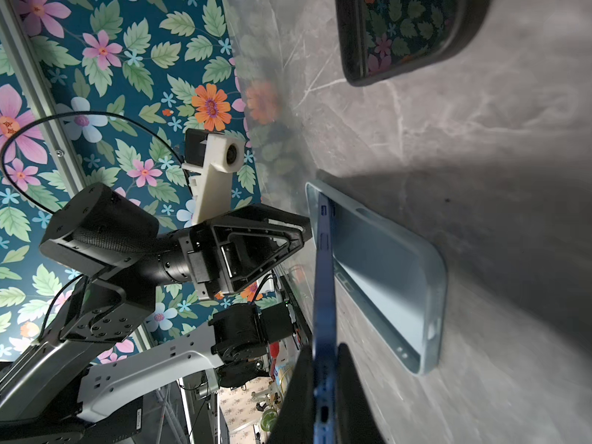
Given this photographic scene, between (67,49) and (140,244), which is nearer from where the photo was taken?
(140,244)

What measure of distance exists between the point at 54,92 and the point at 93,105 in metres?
0.064

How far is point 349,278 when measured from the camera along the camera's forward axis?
0.195 metres

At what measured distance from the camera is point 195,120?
668 mm

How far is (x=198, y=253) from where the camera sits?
0.231 metres

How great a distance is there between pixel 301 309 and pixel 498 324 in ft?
1.330

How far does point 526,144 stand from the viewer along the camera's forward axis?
0.061 metres

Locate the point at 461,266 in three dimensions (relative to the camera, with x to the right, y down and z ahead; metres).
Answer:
(0.065, 0.016, 0.092)

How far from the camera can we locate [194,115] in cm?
66.3

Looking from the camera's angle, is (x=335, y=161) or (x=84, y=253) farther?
(x=84, y=253)

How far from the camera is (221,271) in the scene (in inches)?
9.60

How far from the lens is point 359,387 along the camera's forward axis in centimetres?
6.7

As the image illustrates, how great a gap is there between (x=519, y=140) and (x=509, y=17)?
0.030 m

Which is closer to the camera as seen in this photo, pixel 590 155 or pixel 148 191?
pixel 590 155

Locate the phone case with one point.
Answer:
[385,277]

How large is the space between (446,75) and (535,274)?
66 millimetres

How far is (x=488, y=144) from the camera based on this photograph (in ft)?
0.232

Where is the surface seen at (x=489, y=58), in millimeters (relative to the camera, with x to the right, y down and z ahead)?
(56, -44, 65)
